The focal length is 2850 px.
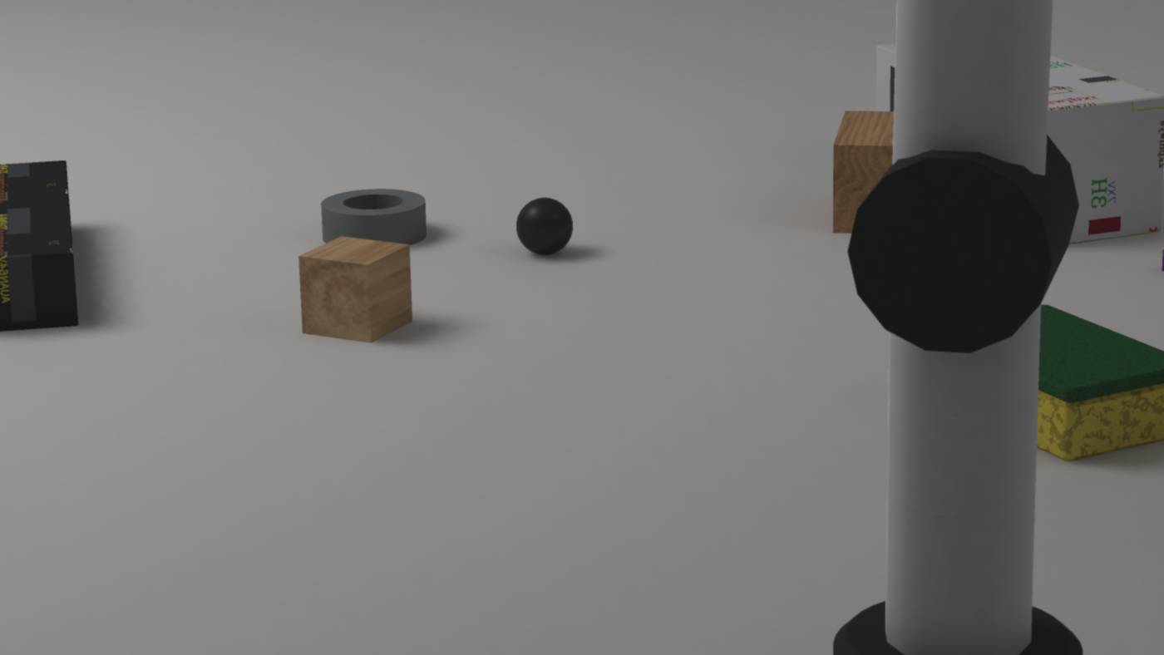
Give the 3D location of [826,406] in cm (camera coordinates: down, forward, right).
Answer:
(3.4, 123.5, 10.6)

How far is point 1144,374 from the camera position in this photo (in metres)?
1.168

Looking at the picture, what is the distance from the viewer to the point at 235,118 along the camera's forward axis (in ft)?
5.877

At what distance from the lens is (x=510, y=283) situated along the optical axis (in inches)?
56.17

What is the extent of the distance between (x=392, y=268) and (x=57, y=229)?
17.8cm

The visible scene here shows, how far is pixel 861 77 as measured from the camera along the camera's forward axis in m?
1.869

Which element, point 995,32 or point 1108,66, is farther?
point 1108,66

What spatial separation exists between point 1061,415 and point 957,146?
0.341 meters

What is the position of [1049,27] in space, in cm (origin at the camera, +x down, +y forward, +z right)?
(-8.9, 84.2, 13.8)

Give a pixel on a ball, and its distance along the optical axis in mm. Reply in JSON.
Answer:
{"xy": [545, 226], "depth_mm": 1458}

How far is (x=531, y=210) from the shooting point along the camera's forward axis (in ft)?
4.795

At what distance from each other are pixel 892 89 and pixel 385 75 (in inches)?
17.15

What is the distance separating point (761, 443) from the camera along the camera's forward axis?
1.191 metres

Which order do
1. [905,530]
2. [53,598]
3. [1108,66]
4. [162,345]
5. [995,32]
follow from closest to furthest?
[995,32]
[905,530]
[53,598]
[162,345]
[1108,66]

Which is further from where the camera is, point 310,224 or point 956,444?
point 310,224

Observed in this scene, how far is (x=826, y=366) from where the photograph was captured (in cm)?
128.9

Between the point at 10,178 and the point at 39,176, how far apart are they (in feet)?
0.049

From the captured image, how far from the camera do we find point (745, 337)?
4.369ft
